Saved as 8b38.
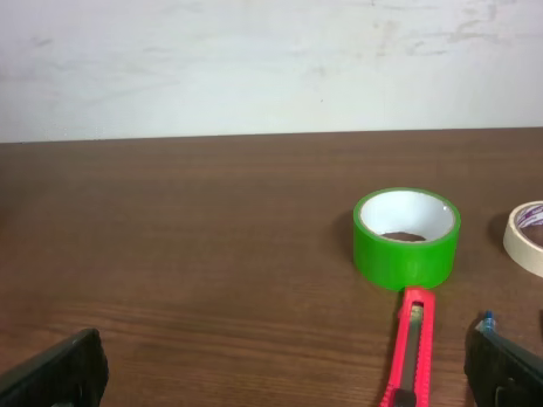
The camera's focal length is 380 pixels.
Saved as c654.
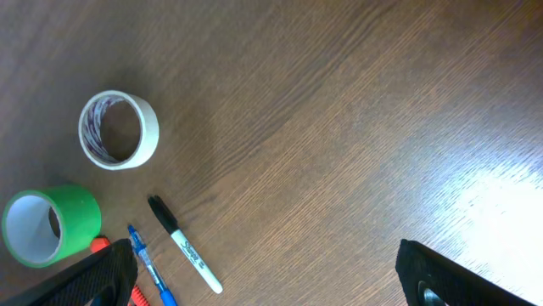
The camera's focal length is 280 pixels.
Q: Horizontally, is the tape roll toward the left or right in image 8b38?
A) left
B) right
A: B) right
